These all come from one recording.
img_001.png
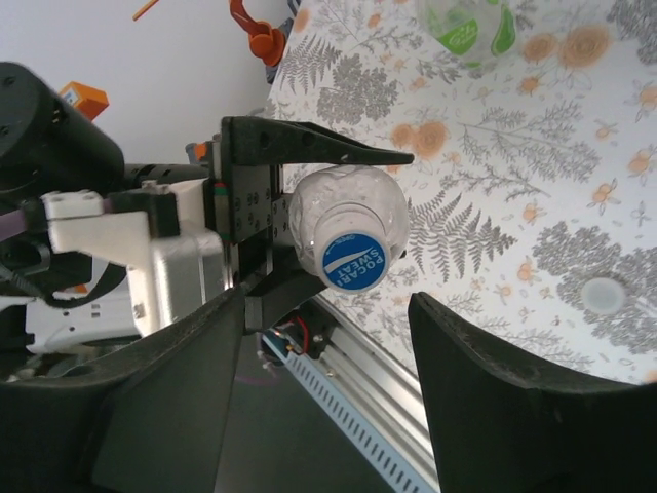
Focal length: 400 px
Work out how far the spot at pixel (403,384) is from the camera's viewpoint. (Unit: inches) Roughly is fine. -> 19 inches
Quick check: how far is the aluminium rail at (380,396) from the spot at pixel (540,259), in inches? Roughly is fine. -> 10 inches
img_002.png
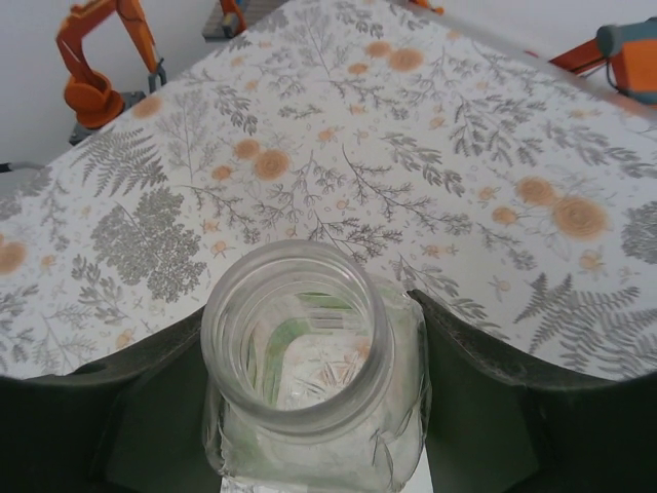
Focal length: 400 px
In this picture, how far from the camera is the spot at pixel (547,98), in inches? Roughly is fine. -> 16 inches
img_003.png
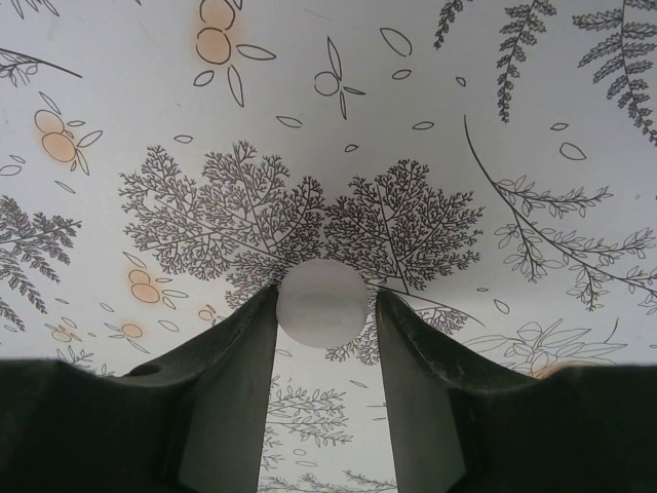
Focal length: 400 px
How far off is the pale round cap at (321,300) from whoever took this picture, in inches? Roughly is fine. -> 5 inches
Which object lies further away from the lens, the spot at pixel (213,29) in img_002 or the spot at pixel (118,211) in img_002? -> the spot at pixel (213,29) in img_002
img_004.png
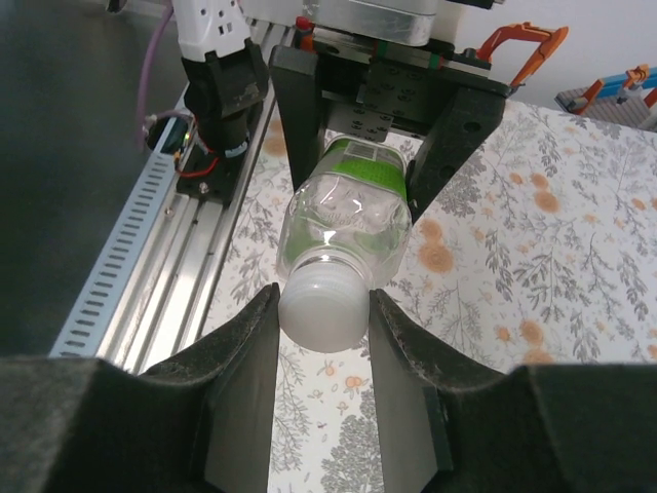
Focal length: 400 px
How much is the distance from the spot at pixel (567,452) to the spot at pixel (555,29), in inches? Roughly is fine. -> 33 inches
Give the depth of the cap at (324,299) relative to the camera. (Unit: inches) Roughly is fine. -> 5 inches
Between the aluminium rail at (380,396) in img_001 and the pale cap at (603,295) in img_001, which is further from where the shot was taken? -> the aluminium rail
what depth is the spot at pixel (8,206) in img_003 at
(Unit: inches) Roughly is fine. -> 5 inches
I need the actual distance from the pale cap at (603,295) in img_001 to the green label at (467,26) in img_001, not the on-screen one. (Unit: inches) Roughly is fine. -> 11 inches
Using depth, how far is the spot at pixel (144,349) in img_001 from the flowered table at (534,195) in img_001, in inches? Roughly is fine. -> 16 inches
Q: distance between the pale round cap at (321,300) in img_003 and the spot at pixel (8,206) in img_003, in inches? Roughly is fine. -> 5 inches
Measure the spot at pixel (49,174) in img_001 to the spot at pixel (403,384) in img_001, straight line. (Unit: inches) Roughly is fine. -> 16 inches
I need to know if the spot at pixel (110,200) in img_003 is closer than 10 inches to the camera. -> yes
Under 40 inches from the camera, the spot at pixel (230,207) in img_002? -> yes
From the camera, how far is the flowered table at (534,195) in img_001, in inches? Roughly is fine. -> 16 inches
